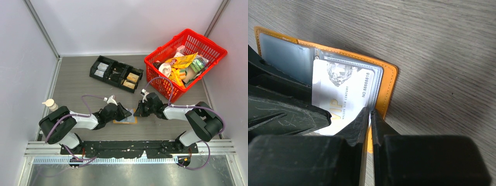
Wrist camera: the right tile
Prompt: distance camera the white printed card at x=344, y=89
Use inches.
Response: about 5.7 in

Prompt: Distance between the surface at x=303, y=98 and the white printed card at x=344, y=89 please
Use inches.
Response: about 1.7 in

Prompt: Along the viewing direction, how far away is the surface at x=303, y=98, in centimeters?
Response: about 14.9 cm

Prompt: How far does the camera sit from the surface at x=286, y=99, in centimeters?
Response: about 12.2 cm

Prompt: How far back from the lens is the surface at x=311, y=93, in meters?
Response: about 0.147 m

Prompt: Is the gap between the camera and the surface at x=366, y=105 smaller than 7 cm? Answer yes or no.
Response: no

